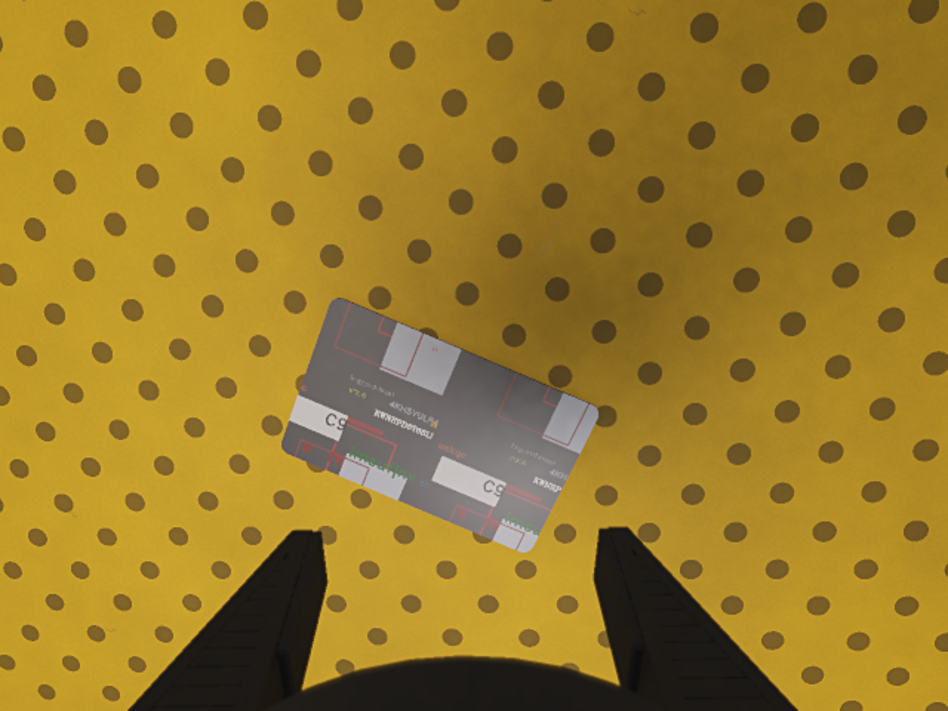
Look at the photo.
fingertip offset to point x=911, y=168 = Right by 11.7 centimetres; up by 6.7 centimetres; forward by 6.5 centimetres.
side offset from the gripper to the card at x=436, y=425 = Left by 0.7 centimetres.
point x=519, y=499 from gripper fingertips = 6.8 centimetres.
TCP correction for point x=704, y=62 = Right by 6.3 centimetres; up by 9.1 centimetres.
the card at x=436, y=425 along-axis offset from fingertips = 6.4 centimetres.
